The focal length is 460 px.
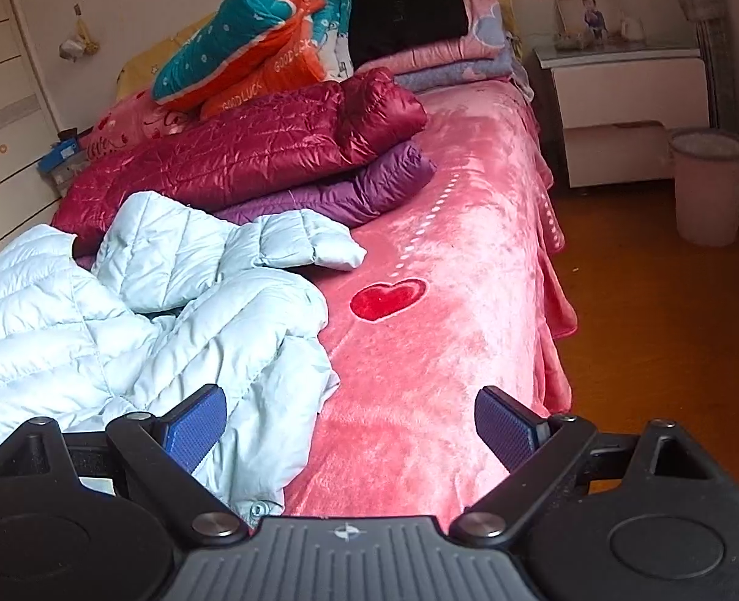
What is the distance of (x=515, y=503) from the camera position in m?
0.06

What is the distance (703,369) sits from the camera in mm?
705

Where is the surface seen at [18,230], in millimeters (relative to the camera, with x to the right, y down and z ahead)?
(-2065, -399, 2080)

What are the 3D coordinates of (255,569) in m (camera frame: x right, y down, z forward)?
(-0.014, 0.033, 0.048)

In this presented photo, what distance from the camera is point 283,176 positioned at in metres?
0.49

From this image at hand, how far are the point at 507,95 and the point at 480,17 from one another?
306 mm

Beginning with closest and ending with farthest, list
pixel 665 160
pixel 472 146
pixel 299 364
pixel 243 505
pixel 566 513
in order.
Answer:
pixel 566 513, pixel 243 505, pixel 299 364, pixel 472 146, pixel 665 160

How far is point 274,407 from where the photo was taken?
24.2cm

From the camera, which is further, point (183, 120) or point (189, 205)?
point (183, 120)

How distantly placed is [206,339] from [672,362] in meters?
0.85

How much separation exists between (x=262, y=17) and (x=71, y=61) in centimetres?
185.7

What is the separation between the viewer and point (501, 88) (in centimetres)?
108.9

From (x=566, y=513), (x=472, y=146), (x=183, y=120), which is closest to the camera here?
(x=566, y=513)

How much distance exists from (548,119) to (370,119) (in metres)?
1.10

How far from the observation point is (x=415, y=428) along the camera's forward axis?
259 millimetres

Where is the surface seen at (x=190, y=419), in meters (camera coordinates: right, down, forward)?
(-0.044, 0.030, 0.105)

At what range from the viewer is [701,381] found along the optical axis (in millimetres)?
688

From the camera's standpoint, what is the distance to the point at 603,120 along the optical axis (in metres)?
1.14

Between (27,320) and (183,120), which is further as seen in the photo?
(183,120)

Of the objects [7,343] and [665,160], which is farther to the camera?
[665,160]

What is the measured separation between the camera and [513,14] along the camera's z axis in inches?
53.20

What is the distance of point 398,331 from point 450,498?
0.14 metres

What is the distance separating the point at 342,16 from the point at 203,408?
4.741 feet
